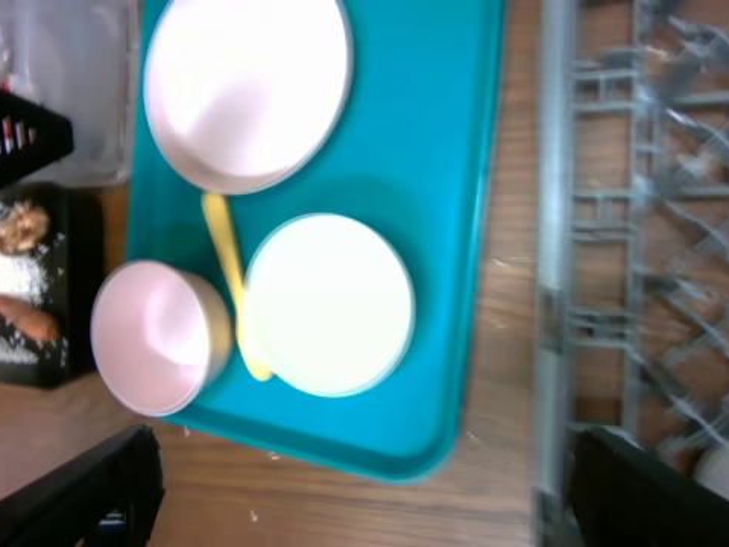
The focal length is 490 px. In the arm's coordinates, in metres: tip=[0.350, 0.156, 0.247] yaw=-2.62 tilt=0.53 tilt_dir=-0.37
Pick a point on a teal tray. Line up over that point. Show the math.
Teal tray: at (397, 172)
Where the gripper would land: (495, 315)
Gap right in the image ≈ -0.069 m
Gap up in the image ≈ 0.099 m
Image right, in the arm's axes = (cos(yaw), sin(yaw)) = (cos(-2.62), sin(-2.62)) = (-0.867, -0.498)
Image up, in the arm's axes = (-sin(yaw), cos(yaw)) = (0.498, -0.867)
Move = gap right × image right + gap up × image up = -0.069 × (-0.867, -0.498) + 0.099 × (0.498, -0.867) = (0.109, -0.051) m
Target = tip + move = (0.350, 0.156) + (0.109, -0.051) = (0.459, 0.105) m
Length of the move = √(0.109² + (-0.051)²) = 0.120 m
Lined up before moving (within 0.02 m)? 0.120 ≥ 0.02, so no
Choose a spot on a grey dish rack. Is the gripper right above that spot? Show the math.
Grey dish rack: at (711, 104)
Where the gripper would land: (495, 315)
Gap right in the image ≈ 0.119 m
Gap up in the image ≈ 0.124 m
Image right, in the arm's axes = (cos(yaw), sin(yaw)) = (cos(-2.62), sin(-2.62)) = (-0.867, -0.498)
Image up, in the arm's axes = (-sin(yaw), cos(yaw)) = (0.498, -0.867)
Move = gap right × image right + gap up × image up = 0.119 × (-0.867, -0.498) + 0.124 × (0.498, -0.867) = (-0.041, -0.167) m
Target = tip + move = (0.350, 0.156) + (-0.041, -0.167) = (0.309, -0.011) m
Length of the move = √((-0.041)² + (-0.167)²) = 0.172 m
Lined up (within 0.02 m)? 0.172 ≥ 0.02, so no
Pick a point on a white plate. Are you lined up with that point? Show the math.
White plate: at (249, 61)
Where the gripper would land: (495, 315)
Gap right in the image ≈ -0.193 m
Gap up in the image ≈ 0.195 m
Image right, in the arm's axes = (cos(yaw), sin(yaw)) = (cos(-2.62), sin(-2.62)) = (-0.867, -0.498)
Image up, in the arm's axes = (-sin(yaw), cos(yaw)) = (0.498, -0.867)
Move = gap right × image right + gap up × image up = -0.193 × (-0.867, -0.498) + 0.195 × (0.498, -0.867) = (0.264, -0.073) m
Target = tip + move = (0.350, 0.156) + (0.264, -0.073) = (0.614, 0.083) m
Length of the move = √(0.264² + (-0.073)²) = 0.274 m
Lined up (within 0.02 m)? 0.274 ≥ 0.02, so no
